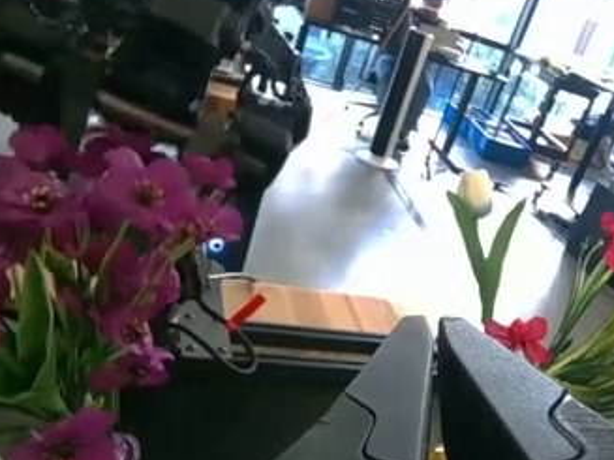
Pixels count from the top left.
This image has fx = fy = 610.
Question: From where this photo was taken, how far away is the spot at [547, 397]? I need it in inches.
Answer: 3 in

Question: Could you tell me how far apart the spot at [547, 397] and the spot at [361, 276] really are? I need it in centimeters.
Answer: 262 cm

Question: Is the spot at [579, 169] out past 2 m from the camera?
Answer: yes

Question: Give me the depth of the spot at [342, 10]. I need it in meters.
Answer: 3.85 m

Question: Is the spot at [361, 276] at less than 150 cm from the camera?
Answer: no

